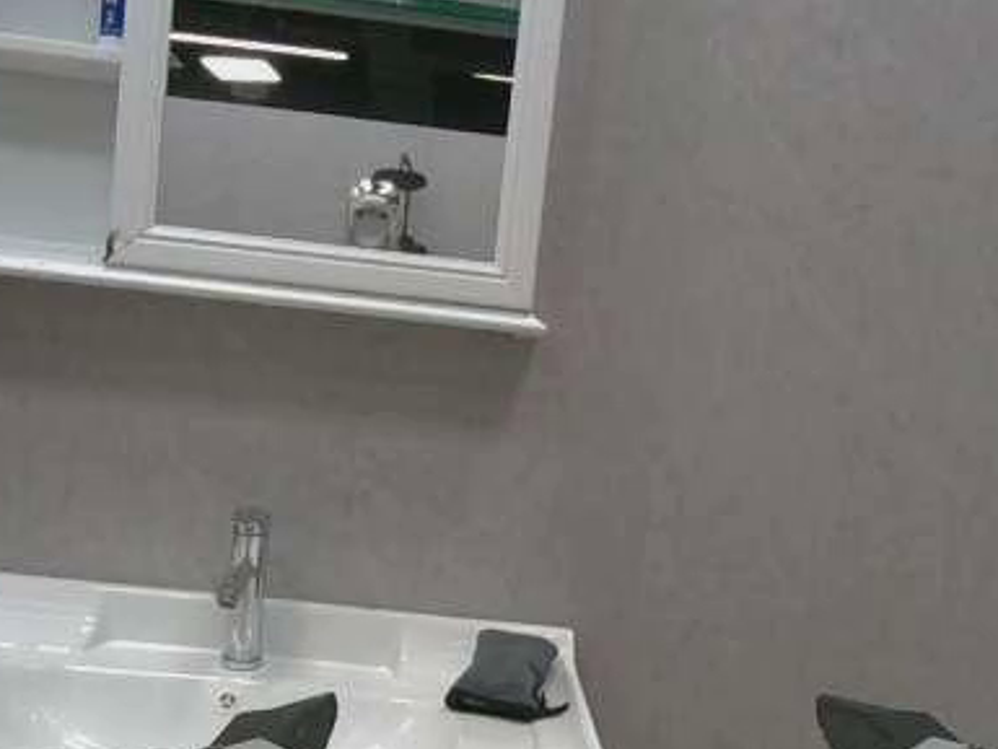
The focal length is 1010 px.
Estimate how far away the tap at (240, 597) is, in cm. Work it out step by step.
Physical size ≈ 19.6 cm
Edge pixels: (237, 669), (244, 509)
Size in the image = √((244 − 237)² + (669 − 509)²) = 160 px
Depth = focal length × physical size / size in the image = 1010 × 19.6 / 160 = 123.7 cm
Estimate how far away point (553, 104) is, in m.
1.207
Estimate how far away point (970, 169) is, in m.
1.250
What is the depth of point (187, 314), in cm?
121.8
